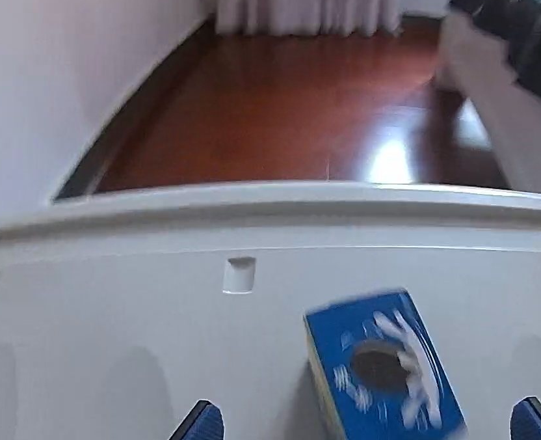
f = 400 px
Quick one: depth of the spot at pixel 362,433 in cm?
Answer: 13.5
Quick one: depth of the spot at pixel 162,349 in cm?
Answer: 23.0
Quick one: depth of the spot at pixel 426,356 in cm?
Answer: 15.0
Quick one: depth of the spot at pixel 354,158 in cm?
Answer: 104.3
